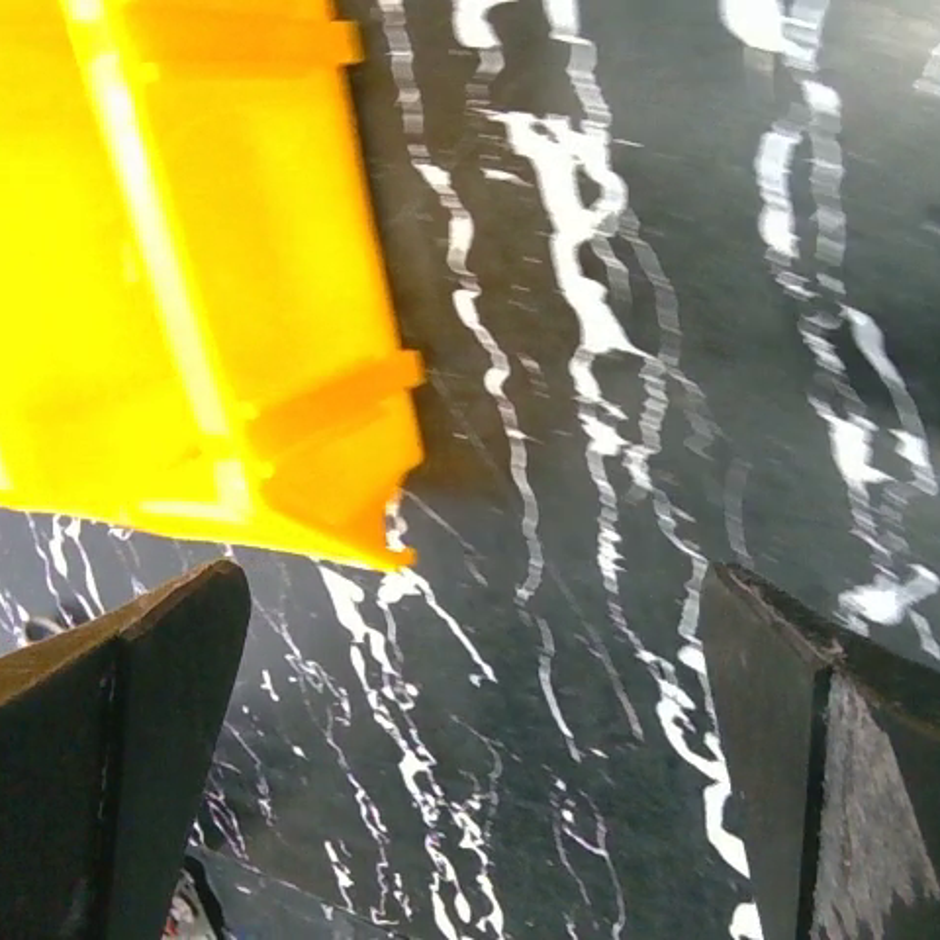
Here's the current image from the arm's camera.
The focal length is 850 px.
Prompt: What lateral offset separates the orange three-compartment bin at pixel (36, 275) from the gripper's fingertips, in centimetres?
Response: left by 14.2cm

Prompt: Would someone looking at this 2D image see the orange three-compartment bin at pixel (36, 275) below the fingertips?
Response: no

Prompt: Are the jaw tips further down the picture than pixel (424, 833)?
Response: no

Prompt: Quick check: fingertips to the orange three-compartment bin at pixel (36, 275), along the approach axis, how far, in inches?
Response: approx. 5.6in

